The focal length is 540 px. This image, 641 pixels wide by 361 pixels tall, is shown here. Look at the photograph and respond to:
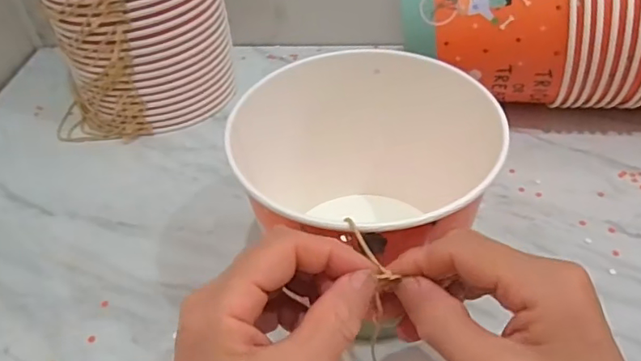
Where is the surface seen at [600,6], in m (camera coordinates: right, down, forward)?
(0.219, -0.135, 0.420)

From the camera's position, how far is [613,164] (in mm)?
471

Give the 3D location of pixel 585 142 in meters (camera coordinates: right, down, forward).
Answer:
(0.244, -0.035, 0.495)

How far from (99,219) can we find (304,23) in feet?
1.063

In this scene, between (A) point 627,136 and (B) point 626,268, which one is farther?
(A) point 627,136

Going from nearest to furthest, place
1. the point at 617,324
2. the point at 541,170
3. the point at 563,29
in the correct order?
the point at 617,324 < the point at 563,29 < the point at 541,170

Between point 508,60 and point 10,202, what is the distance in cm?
45.5

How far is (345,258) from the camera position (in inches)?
9.58

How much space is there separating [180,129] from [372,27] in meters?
0.245

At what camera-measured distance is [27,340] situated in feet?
1.254

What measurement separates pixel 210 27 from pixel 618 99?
1.265ft

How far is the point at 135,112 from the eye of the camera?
521mm

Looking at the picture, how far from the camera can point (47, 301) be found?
40.5 cm

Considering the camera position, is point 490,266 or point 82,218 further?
point 82,218

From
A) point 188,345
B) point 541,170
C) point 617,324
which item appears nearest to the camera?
point 188,345

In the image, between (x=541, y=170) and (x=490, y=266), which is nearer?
(x=490, y=266)

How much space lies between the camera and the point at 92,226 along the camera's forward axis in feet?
1.497

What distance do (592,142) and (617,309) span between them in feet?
0.597

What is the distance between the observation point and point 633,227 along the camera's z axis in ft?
1.376

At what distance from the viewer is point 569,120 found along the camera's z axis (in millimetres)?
518

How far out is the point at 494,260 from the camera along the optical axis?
0.731 feet

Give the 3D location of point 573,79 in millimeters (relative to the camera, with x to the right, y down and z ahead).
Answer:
(214, -85, 454)

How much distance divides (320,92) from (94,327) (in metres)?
0.233
